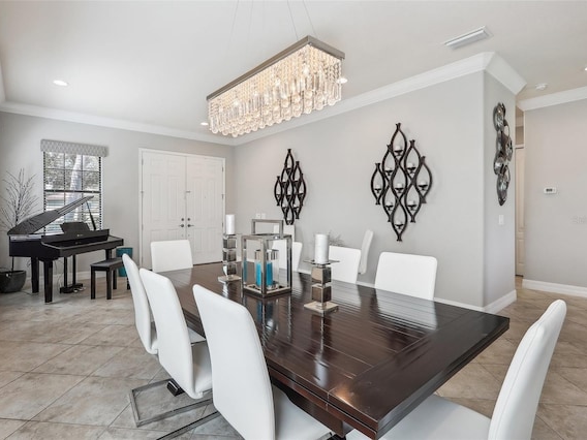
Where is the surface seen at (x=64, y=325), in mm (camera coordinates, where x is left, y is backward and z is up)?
(2424, -3289, -1120)

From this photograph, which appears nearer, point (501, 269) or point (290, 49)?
point (290, 49)

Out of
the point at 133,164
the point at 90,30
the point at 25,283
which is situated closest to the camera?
the point at 90,30

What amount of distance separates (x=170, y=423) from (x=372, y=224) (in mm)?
3458

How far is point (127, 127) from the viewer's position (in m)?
5.69

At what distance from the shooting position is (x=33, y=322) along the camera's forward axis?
334 centimetres

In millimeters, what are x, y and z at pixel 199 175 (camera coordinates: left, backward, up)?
(1980, -6688, 948)

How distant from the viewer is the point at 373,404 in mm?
930

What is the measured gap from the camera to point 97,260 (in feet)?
17.8

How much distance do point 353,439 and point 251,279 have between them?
1.46 metres

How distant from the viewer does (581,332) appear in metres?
3.37

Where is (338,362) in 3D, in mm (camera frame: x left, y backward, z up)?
(-163, -1186, -520)

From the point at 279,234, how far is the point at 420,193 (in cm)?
251

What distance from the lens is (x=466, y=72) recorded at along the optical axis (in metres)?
3.62

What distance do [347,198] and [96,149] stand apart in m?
4.29

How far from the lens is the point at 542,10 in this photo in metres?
2.70

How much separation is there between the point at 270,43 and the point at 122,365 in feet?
10.3

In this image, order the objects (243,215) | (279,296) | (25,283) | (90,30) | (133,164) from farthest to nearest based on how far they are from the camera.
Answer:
(243,215) → (133,164) → (25,283) → (90,30) → (279,296)

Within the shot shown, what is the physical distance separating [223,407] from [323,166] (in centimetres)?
435

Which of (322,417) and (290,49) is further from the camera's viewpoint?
(290,49)

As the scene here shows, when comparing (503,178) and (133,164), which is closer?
(503,178)

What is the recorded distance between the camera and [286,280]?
242 cm

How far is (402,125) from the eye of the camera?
4210mm
